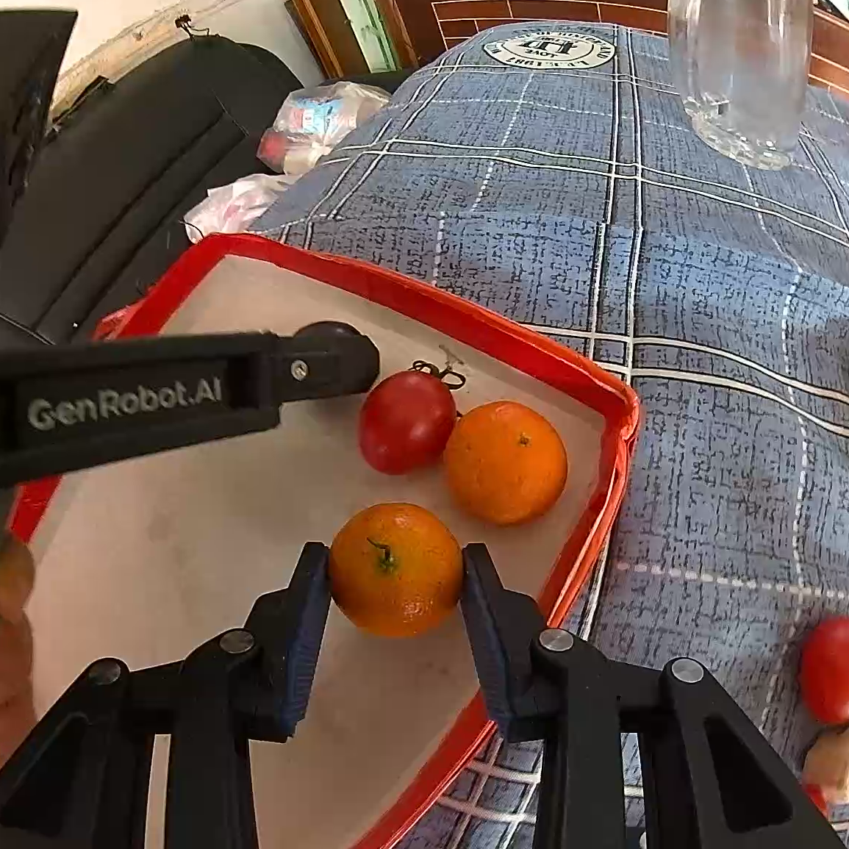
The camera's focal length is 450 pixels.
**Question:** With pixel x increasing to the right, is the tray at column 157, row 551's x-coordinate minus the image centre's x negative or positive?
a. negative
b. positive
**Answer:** a.

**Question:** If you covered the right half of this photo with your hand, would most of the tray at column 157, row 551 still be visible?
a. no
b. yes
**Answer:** b.

